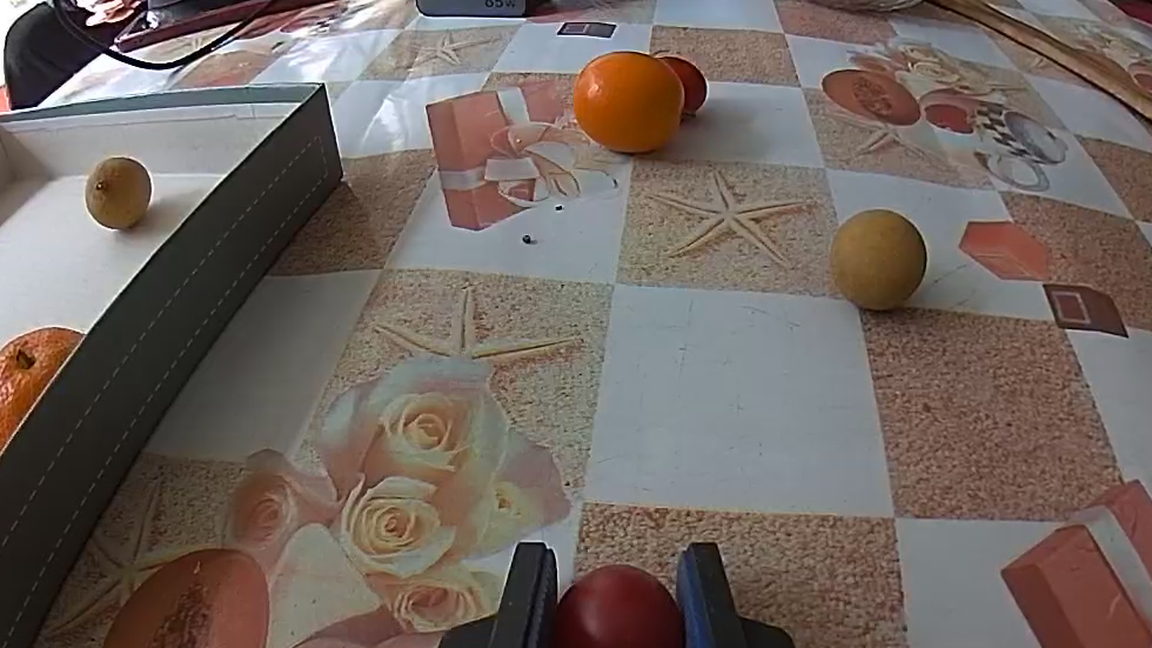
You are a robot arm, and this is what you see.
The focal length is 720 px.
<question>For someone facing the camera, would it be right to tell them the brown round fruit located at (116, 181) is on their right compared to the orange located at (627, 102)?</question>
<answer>yes</answer>
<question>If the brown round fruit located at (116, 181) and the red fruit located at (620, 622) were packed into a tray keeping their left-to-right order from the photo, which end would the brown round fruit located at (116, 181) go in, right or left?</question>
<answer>left</answer>
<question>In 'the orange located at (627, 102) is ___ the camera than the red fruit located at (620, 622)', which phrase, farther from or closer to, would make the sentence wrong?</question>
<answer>closer to</answer>
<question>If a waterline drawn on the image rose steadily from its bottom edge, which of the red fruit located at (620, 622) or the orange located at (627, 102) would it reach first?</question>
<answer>the red fruit</answer>
